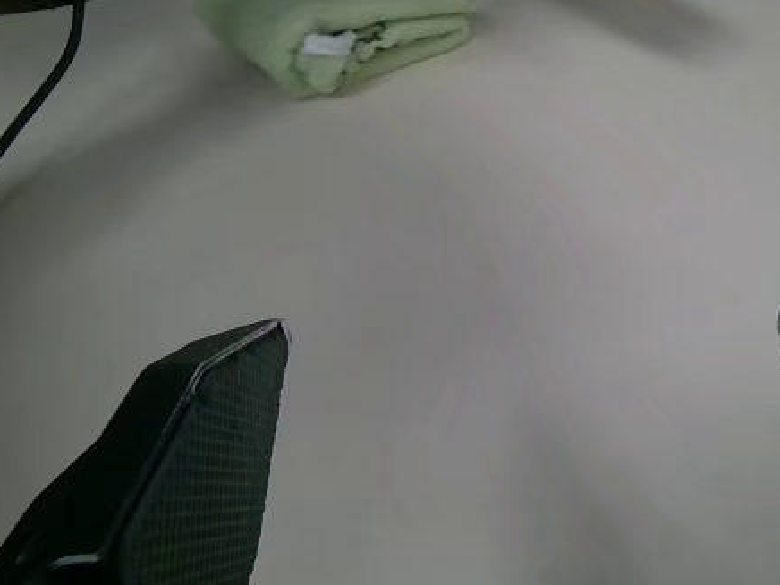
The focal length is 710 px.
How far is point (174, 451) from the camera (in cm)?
6.4
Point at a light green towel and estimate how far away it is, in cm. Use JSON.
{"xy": [390, 13], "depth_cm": 42.8}
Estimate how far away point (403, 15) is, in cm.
43.3
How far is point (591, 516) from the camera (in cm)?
20.4
